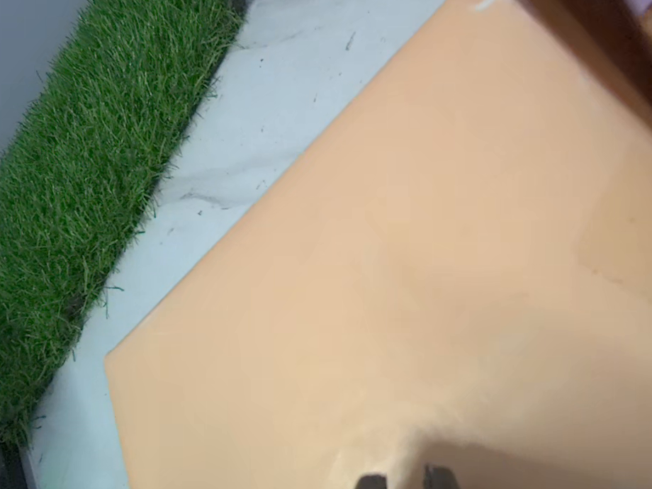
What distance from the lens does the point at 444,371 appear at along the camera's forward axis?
0.098 m

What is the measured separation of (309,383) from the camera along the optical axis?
12.0 centimetres

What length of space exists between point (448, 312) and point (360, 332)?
0.023 metres

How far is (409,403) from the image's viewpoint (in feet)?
0.332

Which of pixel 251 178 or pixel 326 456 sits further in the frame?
pixel 251 178

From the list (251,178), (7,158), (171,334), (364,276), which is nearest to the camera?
(364,276)

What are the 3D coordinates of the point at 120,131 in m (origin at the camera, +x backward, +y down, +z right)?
(-0.349, -0.072, -0.136)

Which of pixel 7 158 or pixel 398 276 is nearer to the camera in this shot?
pixel 398 276

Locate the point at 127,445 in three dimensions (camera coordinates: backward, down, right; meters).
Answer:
(-0.160, 0.057, -0.059)

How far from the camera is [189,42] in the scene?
1.079 feet

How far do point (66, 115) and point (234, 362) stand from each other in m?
0.336

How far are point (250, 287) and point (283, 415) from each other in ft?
0.116

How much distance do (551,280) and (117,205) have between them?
0.305 meters

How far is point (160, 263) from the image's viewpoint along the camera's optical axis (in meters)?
0.307

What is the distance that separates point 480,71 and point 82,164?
0.328 meters

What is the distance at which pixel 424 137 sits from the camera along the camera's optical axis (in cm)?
11.4

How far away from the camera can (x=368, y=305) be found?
0.113 metres

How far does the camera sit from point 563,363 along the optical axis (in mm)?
83

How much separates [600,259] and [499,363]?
27 millimetres

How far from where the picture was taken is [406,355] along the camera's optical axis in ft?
0.342

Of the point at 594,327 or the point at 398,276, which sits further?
the point at 398,276

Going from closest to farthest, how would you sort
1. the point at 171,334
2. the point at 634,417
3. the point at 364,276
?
1. the point at 634,417
2. the point at 364,276
3. the point at 171,334

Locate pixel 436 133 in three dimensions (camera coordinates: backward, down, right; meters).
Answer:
(-0.112, -0.025, 0.027)
